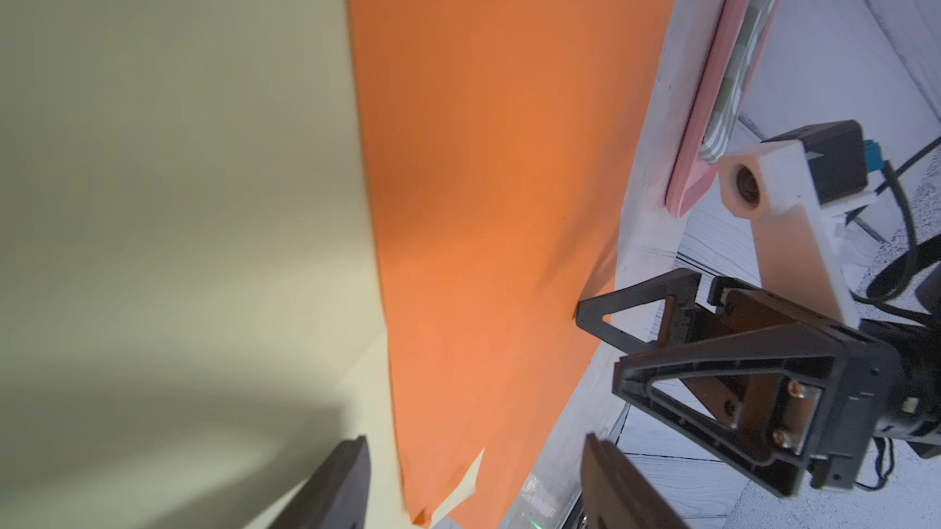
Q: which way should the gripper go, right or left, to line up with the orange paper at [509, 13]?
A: right
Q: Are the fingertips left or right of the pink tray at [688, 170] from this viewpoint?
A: left
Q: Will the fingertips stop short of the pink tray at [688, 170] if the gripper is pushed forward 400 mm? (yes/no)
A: no
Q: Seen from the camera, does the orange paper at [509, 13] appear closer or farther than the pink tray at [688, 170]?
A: closer
